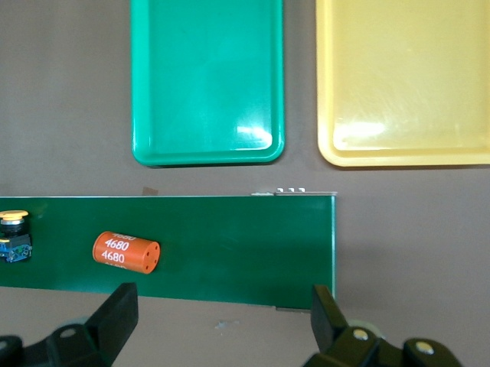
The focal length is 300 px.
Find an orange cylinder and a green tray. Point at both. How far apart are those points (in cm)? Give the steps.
Orange cylinder: pixel (130, 252), depth ≈ 40.8 cm
Green tray: pixel (208, 84), depth ≈ 48.7 cm
Offset across the image ≈ 27.7 cm
Depth offset = 48.7 - 40.8 = 7.9 cm
Total distance = √(offset across the image² + depth offset²) = √(27.7² + 7.9²) = 28.8 cm
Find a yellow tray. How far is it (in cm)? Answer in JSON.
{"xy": [403, 64], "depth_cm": 42.5}
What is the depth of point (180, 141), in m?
0.497
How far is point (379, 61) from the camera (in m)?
0.432
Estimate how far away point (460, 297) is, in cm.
41.2
